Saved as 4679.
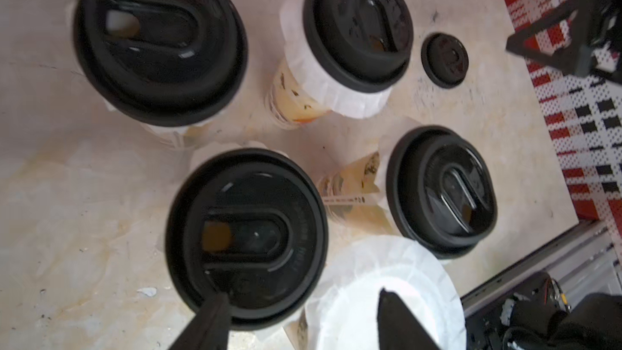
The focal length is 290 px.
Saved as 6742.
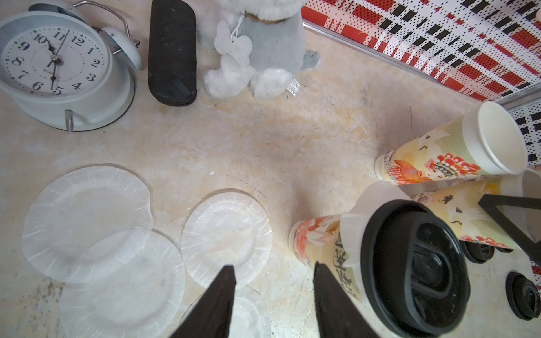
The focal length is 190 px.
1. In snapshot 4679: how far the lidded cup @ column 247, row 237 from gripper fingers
0.059 metres
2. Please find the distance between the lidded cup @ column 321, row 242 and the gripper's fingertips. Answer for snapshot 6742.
0.117 metres
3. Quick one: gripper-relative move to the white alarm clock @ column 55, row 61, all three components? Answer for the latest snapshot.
Left: 0.234 metres, up: 0.090 metres and forward: 0.167 metres
